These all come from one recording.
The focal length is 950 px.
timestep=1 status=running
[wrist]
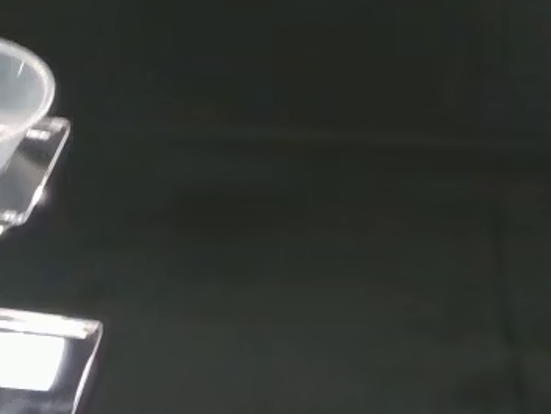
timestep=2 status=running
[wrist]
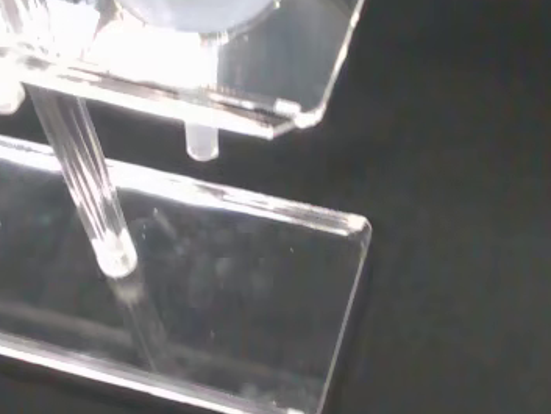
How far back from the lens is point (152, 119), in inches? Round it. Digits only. 18
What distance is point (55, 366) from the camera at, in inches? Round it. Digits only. 15
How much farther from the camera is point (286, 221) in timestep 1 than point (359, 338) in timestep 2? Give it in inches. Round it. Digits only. 12
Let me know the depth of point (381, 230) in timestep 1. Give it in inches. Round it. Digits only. 27
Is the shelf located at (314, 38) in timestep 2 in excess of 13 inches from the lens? no
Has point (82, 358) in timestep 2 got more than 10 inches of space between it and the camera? yes
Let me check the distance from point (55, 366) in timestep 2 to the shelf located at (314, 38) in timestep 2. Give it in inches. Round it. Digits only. 8
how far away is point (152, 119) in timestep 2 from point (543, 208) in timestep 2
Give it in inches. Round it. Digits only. 7
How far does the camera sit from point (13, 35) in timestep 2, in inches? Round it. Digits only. 10
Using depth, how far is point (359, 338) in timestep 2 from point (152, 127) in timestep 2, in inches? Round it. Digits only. 6
